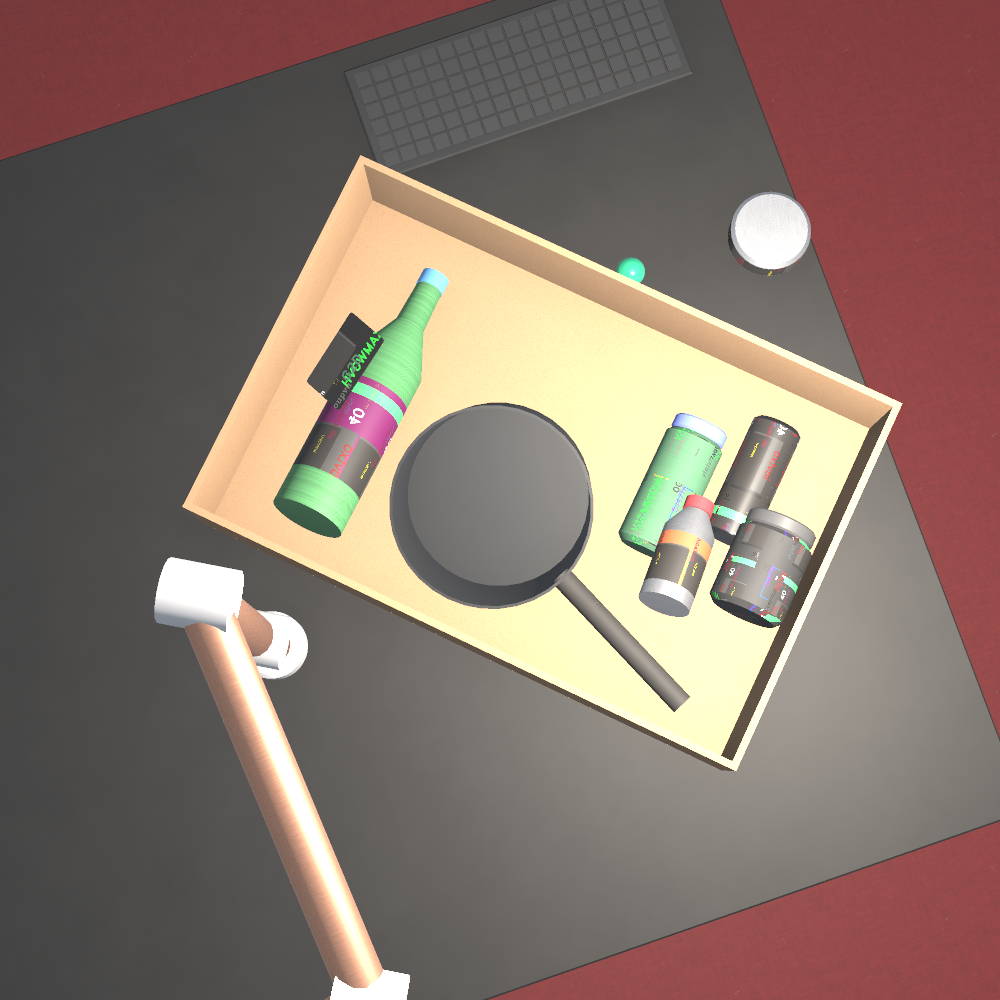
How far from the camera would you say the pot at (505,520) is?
1.83 m.
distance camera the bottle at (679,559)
1.73 m.
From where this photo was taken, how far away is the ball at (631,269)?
1.87 m.
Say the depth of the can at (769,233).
1.87 m.
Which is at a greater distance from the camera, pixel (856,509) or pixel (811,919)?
Pixel (811,919).
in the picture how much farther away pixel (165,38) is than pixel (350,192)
0.99 m.
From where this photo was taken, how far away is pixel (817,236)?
2.73 m.
